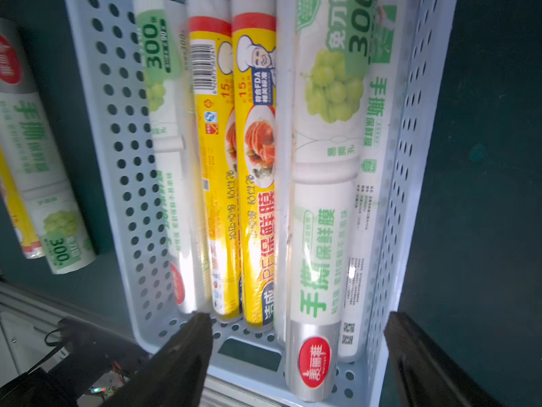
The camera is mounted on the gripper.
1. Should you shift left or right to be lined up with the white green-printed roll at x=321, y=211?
Right, judging by the image.
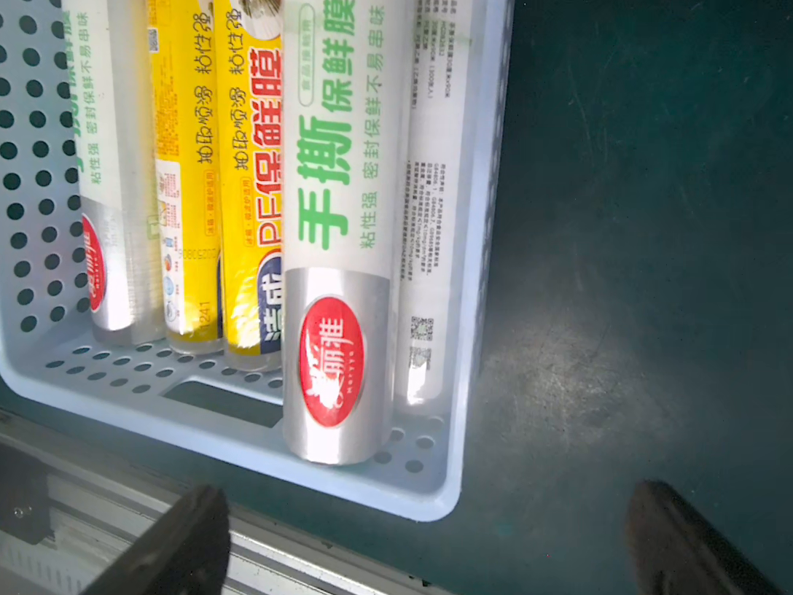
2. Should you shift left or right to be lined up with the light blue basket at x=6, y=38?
Left, judging by the image.
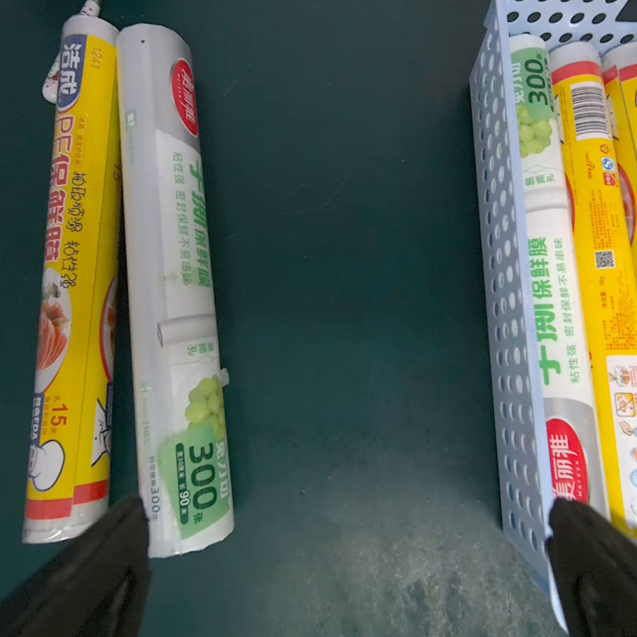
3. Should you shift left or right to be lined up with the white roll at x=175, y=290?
Left, judging by the image.
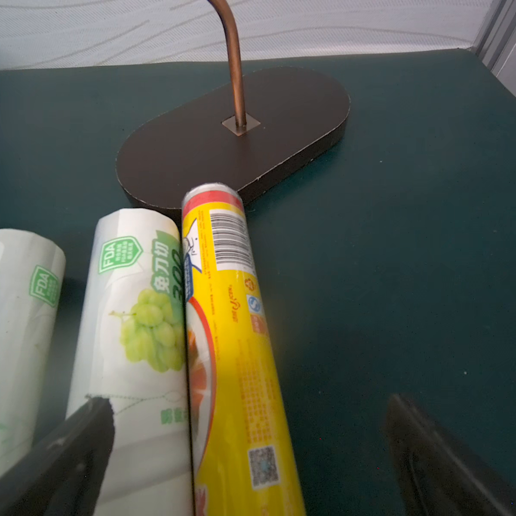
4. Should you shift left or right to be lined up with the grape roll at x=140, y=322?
Left, judging by the image.
